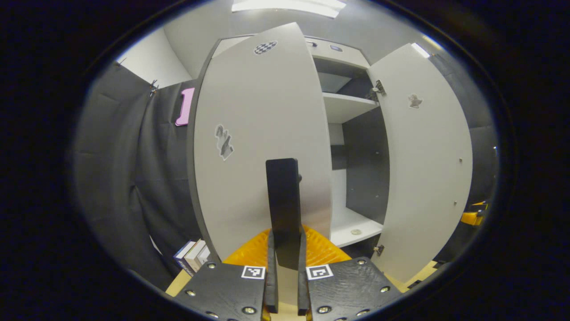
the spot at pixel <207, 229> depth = 20 centimeters
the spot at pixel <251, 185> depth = 20 centimeters
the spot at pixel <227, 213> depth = 20 centimeters
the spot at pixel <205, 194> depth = 20 centimeters
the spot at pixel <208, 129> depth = 20 centimeters
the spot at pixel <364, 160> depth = 47 centimeters
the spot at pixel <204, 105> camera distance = 20 centimeters
